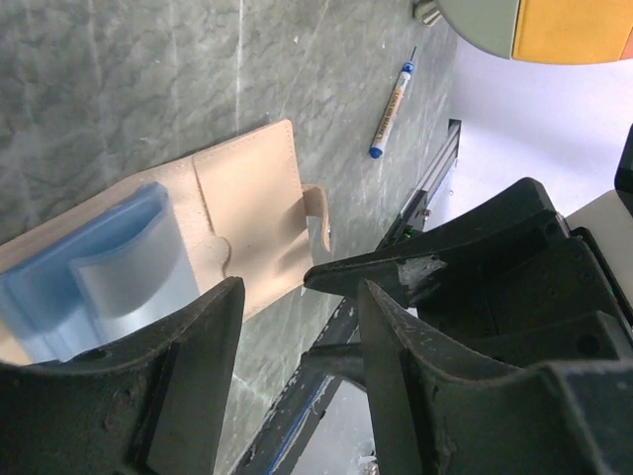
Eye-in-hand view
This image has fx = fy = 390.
Q: Can you tell how far the surface at (194,90) is from the camera? I need it in inches. A rough figure will do.
A: 7 inches
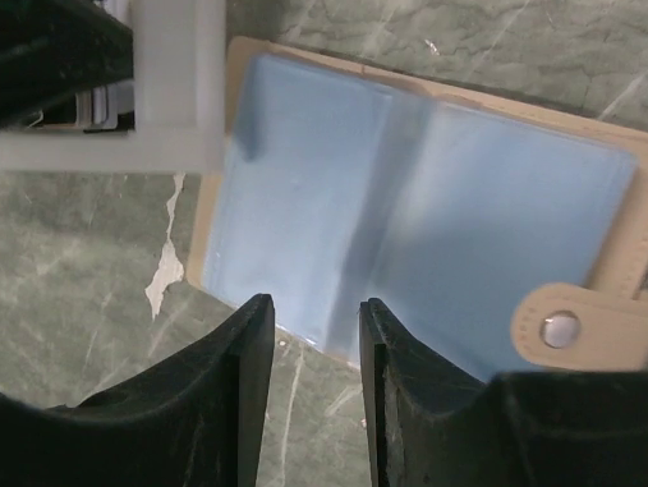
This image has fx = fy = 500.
Q: Can you tell how far the surface at (527,229) is from the camera? I need it in inches. A rough figure will do.
A: 6 inches
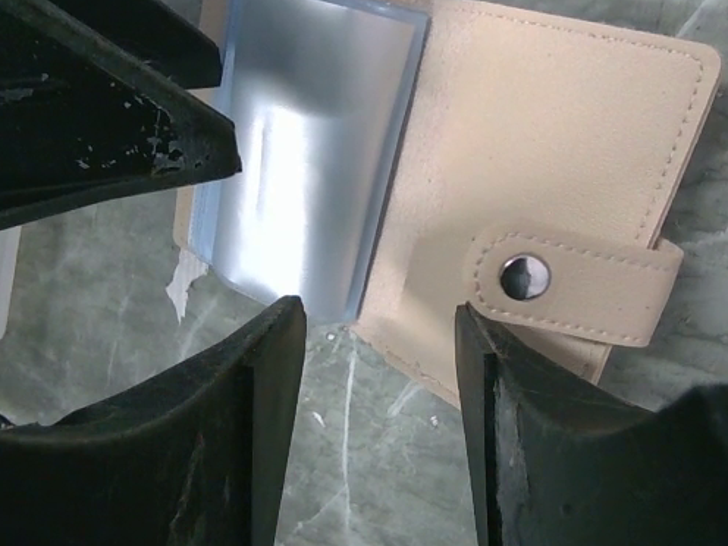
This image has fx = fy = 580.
Q: Can you tell how far the surface at (222,364) is from the camera? I need it in inches. A rough figure will do.
A: 4 inches
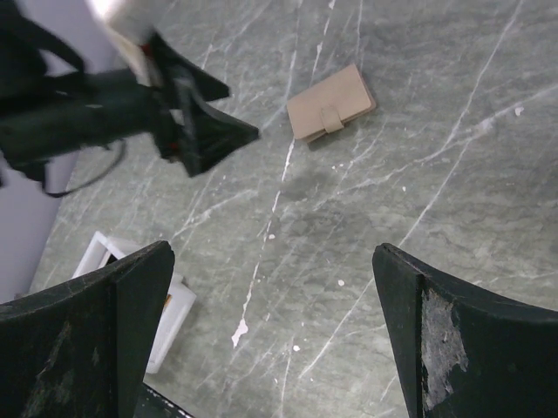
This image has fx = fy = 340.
Q: Can you tell how far the surface at (193,306) is from the camera? I need it in inches. A rough figure will do.
A: 19 inches
